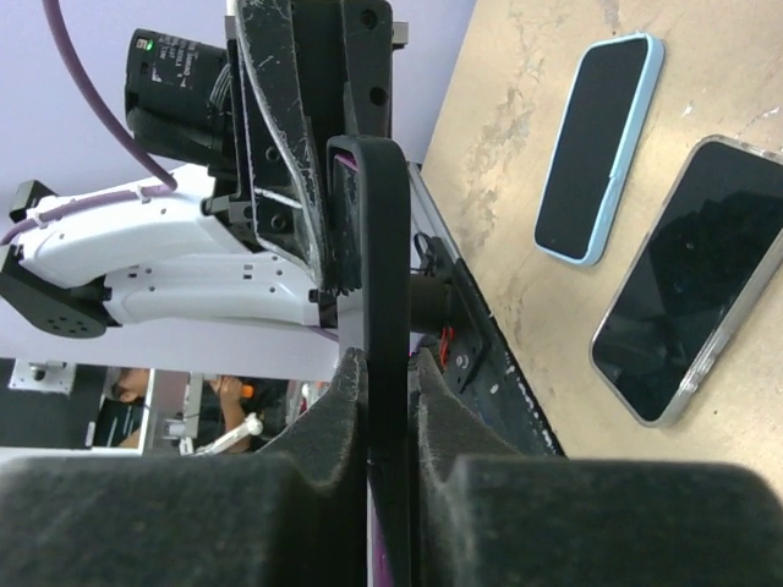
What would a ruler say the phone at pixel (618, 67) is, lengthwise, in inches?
around 5.9 inches
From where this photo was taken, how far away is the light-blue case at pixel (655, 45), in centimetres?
32.2 centimetres, roughly.
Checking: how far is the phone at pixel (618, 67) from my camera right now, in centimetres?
I'd estimate 34.6 centimetres.
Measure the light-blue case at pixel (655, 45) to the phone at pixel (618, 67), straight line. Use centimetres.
I get 2.7 centimetres.
